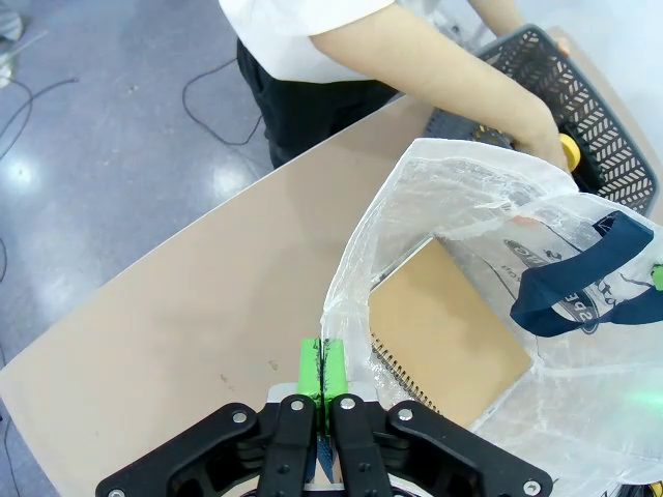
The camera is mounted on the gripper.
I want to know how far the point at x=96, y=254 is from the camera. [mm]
~1230 millimetres

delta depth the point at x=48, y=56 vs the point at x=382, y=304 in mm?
~959 millimetres

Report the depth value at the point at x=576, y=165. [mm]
~411 millimetres

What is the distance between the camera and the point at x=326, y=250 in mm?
~434 millimetres

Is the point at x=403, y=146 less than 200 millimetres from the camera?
nope

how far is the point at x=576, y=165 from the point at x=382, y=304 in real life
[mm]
~324 millimetres

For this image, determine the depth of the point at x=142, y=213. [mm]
~1269 millimetres

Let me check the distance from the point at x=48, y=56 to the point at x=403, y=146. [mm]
~1965 millimetres

